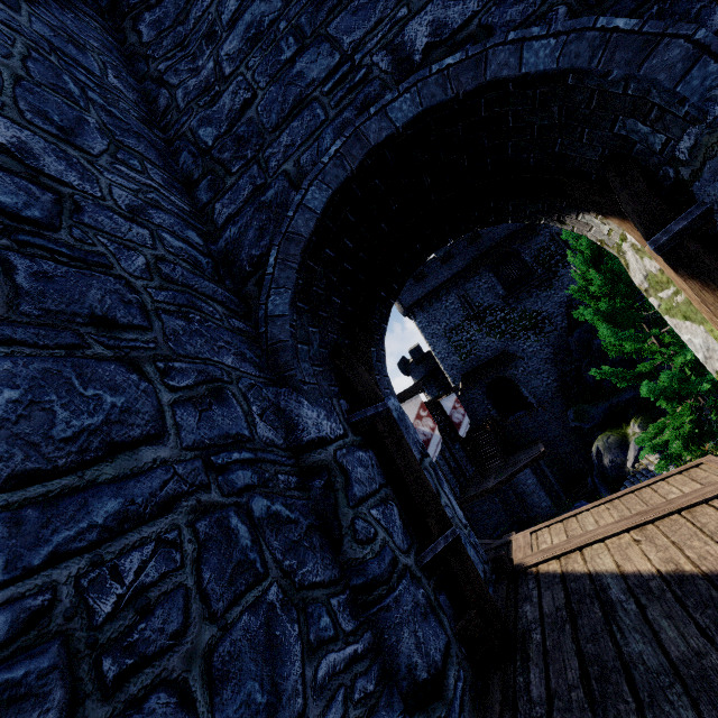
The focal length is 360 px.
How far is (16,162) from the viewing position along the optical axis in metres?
1.92

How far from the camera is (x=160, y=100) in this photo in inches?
143

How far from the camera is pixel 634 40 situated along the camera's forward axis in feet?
6.48

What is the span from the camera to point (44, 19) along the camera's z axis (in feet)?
9.70

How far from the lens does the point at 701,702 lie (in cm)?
166

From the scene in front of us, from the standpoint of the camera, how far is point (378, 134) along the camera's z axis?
2.57 m

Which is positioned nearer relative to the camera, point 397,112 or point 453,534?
point 397,112

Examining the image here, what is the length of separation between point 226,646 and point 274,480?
86 cm

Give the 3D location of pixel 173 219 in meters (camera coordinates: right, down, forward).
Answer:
(-1.49, -1.12, 2.88)

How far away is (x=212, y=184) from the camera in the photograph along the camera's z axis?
10.8ft

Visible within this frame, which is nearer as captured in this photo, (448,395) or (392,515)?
(392,515)

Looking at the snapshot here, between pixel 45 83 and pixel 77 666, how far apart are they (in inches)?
136

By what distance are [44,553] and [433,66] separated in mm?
3289

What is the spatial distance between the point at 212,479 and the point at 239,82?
3505mm

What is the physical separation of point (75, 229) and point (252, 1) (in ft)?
9.48

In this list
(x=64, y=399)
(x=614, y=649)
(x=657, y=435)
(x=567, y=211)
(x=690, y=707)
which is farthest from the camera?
(x=657, y=435)

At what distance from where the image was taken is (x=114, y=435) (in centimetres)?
156

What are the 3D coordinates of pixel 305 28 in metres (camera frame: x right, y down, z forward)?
(-0.44, -2.75, 2.99)

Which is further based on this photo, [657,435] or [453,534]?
[657,435]

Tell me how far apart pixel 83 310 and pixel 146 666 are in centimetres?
154

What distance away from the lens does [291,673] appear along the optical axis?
1.62 metres

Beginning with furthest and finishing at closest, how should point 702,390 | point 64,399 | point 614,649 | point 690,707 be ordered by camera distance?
point 702,390 > point 614,649 > point 690,707 > point 64,399

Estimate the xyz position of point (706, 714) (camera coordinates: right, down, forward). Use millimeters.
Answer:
(1554, 1589, 1606)
